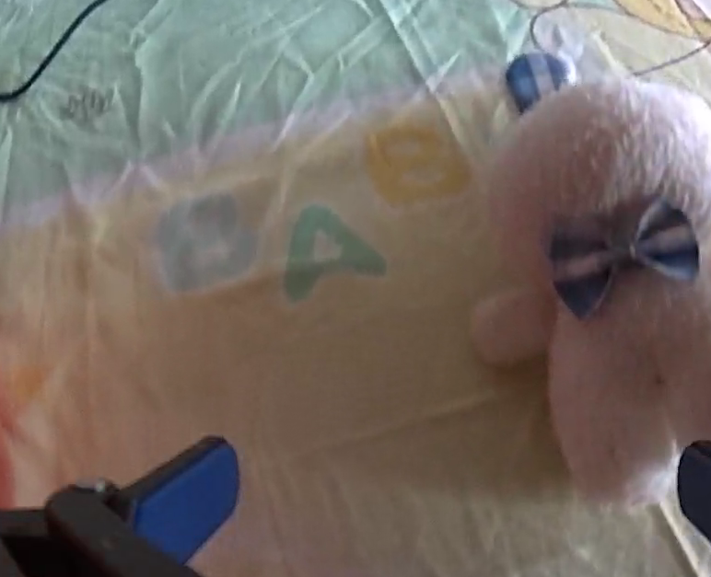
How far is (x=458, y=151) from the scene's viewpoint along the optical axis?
0.258 metres

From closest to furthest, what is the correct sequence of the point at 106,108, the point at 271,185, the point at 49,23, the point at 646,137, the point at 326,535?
the point at 646,137 < the point at 326,535 < the point at 271,185 < the point at 106,108 < the point at 49,23

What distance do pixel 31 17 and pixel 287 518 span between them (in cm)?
32.8

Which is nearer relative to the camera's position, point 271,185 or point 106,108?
point 271,185

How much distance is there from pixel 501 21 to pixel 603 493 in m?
0.220

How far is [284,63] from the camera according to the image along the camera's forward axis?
0.296m

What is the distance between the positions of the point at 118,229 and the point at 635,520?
211mm

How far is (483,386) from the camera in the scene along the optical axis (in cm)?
20.7

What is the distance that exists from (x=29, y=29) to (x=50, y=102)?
0.269 ft

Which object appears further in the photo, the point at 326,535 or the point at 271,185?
the point at 271,185

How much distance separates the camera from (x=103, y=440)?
21.3 cm

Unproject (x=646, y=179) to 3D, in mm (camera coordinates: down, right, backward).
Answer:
(-29, 75, -165)

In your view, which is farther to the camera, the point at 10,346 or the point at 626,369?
the point at 10,346

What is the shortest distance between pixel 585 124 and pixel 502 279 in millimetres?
69

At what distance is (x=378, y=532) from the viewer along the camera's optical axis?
0.616ft

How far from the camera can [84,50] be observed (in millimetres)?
326

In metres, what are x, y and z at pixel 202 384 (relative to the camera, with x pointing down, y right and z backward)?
(0.031, -0.051, -0.219)

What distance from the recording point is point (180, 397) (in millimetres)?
218

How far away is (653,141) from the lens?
6.47 inches

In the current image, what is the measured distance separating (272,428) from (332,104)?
0.455ft

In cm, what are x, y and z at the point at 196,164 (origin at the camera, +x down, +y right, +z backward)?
(-4.9, -6.5, -27.0)

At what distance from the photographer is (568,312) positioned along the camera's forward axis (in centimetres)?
18.0

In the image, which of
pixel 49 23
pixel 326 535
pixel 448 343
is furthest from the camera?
pixel 49 23
